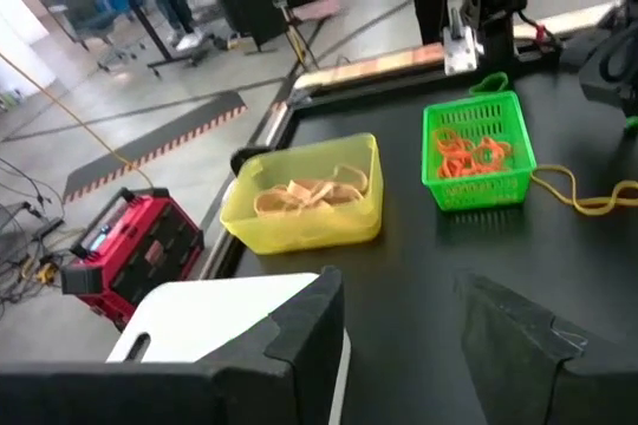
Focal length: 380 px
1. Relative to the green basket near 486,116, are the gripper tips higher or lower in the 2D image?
In the 2D image, the gripper tips appear lower than the green basket near 486,116.
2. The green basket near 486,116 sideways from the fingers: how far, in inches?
The horizontal offset in the image from the tool tip to the green basket near 486,116 is 5.7 inches to the right.
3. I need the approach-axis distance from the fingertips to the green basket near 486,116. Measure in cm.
The gripper's remaining advance to be level with the green basket near 486,116 is 41.1 centimetres.
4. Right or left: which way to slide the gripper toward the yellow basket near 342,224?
Horizontally, the yellow basket near 342,224 is offset from the gripper to the left.
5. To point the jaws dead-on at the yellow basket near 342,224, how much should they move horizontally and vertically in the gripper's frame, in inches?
To line the gripper up with the yellow basket near 342,224 in its own frame, it should move 1.5 inches to the left and 4.0 inches down.
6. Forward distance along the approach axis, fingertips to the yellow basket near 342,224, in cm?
Projected onto the approach axis, the distance from the fingertips to the yellow basket near 342,224 comes to 30.4 centimetres.
